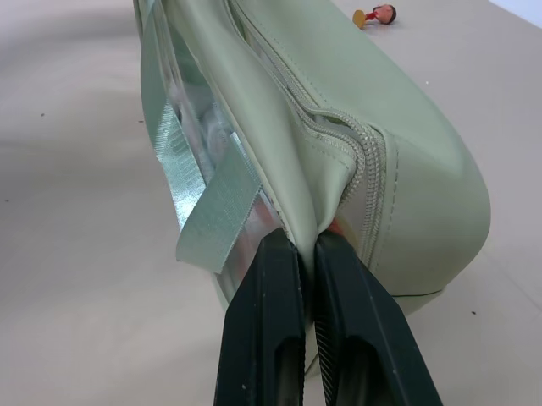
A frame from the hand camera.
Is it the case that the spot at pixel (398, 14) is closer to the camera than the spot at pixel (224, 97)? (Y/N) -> N
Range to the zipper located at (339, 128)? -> 98 mm
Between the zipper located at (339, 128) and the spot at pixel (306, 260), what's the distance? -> 42 mm
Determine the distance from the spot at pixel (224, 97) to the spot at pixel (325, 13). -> 69 mm
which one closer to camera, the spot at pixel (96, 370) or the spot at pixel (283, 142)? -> the spot at pixel (283, 142)
